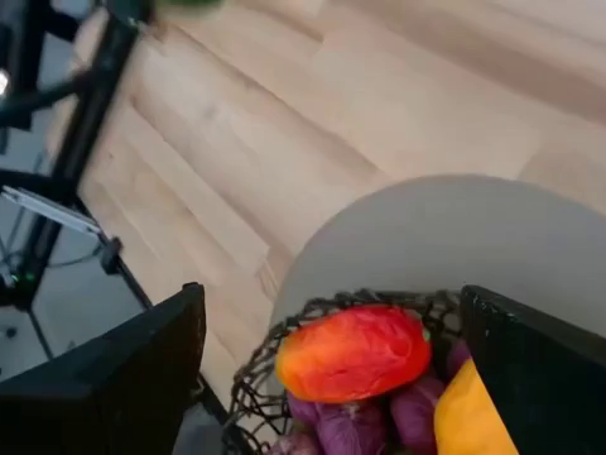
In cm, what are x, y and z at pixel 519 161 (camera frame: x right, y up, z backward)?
(17.0, 5.2, -32.2)

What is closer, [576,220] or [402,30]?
[576,220]

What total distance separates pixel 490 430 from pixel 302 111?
1.127 ft

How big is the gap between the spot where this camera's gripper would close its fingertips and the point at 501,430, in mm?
156

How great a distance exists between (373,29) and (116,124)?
1.466 feet

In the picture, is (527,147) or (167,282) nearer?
(527,147)

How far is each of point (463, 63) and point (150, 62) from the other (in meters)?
0.461

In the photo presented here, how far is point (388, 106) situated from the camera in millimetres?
388

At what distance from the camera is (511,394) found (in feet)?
0.282

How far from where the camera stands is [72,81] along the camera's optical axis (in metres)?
0.614

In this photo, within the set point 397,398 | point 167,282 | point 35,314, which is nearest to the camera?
point 397,398

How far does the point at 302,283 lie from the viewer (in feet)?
1.417

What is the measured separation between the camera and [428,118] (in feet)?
1.197

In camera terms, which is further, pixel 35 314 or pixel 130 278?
pixel 35 314

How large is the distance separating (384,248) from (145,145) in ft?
1.335

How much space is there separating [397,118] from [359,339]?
220mm

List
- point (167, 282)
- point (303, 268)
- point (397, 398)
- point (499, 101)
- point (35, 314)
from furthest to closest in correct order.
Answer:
point (35, 314), point (167, 282), point (303, 268), point (499, 101), point (397, 398)

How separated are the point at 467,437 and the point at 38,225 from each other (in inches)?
31.30

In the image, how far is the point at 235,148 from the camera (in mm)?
499

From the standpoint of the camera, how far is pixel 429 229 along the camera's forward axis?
1.177 feet

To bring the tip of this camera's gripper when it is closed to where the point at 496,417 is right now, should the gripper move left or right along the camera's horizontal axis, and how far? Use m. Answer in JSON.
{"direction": "right", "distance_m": 0.088}

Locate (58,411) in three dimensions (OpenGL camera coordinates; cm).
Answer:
(-3.0, -2.3, -5.0)

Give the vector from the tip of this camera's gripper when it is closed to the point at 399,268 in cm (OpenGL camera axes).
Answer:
(7.8, -1.8, -26.3)

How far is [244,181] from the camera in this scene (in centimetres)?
48.8

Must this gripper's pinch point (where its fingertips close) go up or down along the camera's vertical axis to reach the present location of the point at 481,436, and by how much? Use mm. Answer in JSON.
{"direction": "down", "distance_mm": 88}

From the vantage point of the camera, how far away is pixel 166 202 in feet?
1.876

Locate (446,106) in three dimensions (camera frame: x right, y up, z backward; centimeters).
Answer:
(12.5, 10.5, -35.7)
